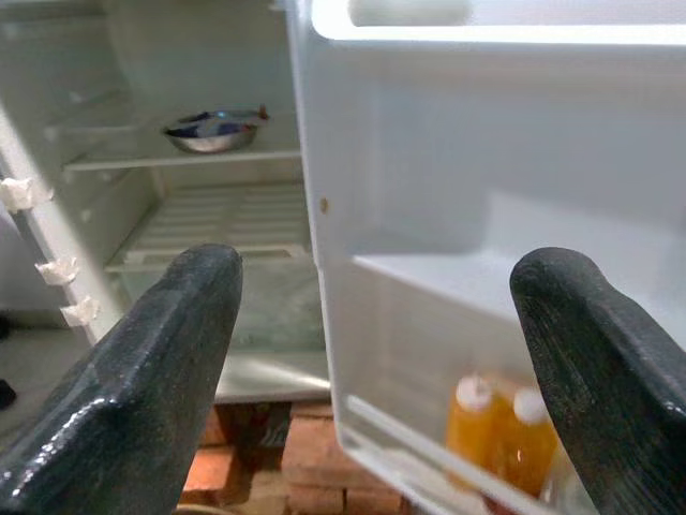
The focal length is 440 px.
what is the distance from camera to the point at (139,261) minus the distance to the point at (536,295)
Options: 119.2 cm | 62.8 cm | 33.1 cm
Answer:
62.8 cm
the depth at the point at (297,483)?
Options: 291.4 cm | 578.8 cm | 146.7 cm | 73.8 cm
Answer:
73.8 cm
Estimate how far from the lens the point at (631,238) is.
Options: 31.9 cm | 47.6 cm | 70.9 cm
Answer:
31.9 cm
